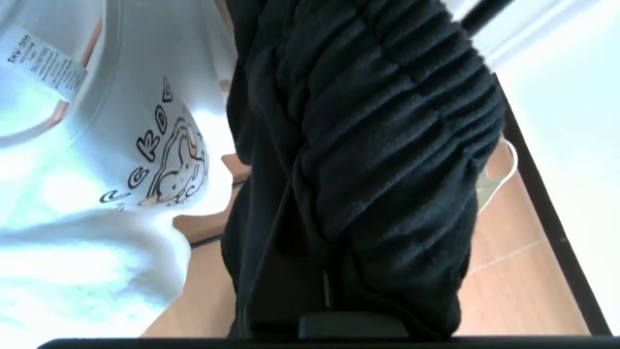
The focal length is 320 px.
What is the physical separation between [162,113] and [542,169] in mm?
1497

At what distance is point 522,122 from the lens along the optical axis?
53.25 inches

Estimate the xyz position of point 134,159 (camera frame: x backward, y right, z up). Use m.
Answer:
(-0.329, -0.179, 0.016)

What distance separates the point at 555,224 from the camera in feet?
4.233

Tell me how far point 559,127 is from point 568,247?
487 millimetres

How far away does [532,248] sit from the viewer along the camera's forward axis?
134.5 cm

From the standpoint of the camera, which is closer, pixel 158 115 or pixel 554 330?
pixel 158 115

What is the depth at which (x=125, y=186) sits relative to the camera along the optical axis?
0.336 m

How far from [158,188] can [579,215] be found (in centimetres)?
147.6

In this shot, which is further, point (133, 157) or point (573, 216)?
point (573, 216)

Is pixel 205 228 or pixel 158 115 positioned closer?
pixel 158 115

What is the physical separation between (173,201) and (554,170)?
1.431m

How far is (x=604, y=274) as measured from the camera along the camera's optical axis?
1.138m

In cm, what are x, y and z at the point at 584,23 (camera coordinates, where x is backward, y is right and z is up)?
(-106.6, 95.9, 51.8)

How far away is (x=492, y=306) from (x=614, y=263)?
1.423 ft

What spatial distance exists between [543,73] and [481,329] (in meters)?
1.041

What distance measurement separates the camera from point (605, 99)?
3.423ft

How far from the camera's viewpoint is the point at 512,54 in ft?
4.221

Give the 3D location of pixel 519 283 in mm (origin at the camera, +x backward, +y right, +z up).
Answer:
(-1294, 894, -452)

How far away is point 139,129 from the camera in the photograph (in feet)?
1.053

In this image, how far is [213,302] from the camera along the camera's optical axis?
1106 mm
